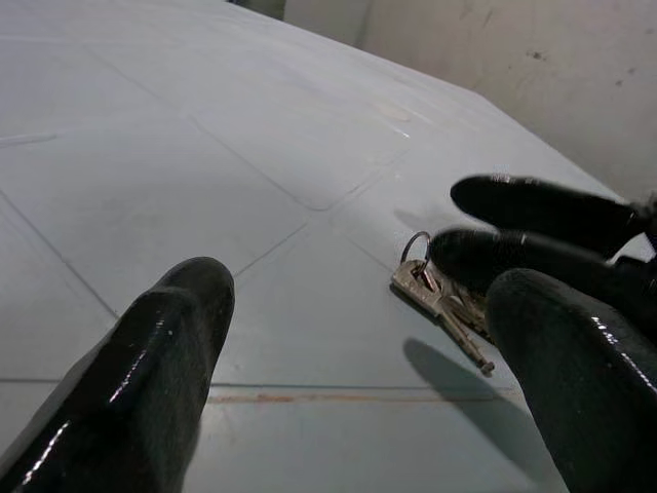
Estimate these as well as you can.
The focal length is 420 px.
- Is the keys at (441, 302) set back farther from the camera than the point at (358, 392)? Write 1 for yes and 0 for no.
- 1
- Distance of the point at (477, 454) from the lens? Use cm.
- Estimated at 12.2 cm.
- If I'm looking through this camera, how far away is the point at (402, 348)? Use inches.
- 5.8 in.
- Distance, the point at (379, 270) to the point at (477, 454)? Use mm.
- My estimate is 84 mm.
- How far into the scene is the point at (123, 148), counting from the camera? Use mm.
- 192 mm from the camera.
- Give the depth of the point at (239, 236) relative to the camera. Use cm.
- About 16.8 cm from the camera.
